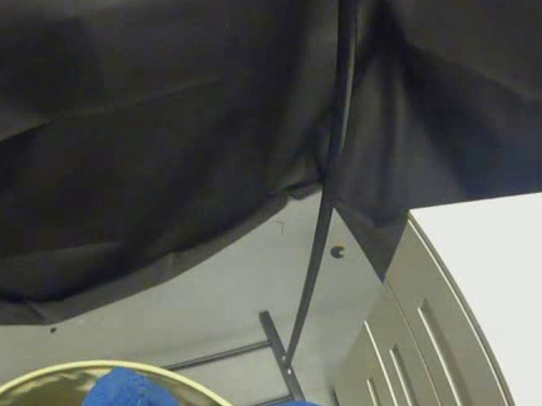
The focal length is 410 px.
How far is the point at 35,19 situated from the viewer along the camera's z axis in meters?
0.589

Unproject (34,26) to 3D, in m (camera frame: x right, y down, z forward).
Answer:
(-0.401, -0.400, 0.594)

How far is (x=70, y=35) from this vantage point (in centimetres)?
63.8

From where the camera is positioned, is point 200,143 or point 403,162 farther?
point 403,162

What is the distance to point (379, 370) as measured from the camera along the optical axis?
0.566 meters

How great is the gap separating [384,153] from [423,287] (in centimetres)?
75.6

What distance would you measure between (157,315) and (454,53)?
100.7cm

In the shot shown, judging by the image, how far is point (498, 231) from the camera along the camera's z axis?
42.8 centimetres

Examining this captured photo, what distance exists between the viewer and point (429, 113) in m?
0.942

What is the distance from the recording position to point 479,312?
0.340 m

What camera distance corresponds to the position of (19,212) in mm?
744

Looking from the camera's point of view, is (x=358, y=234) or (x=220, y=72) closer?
(x=220, y=72)

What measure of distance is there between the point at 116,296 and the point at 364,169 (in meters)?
0.806

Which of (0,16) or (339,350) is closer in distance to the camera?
(0,16)

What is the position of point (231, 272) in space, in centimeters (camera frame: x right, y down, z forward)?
(-10.1, 20.6, 103.8)

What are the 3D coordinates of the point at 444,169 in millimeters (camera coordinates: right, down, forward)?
(449, -110, 966)

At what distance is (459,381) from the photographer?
0.351m

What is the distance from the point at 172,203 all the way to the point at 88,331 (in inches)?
16.16

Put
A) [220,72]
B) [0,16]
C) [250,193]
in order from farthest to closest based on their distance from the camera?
1. [250,193]
2. [220,72]
3. [0,16]

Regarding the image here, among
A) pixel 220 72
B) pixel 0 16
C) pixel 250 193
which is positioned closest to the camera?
pixel 0 16

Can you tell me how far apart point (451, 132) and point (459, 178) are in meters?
0.127

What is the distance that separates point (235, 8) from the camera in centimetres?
76.9

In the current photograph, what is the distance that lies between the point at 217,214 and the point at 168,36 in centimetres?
50.8
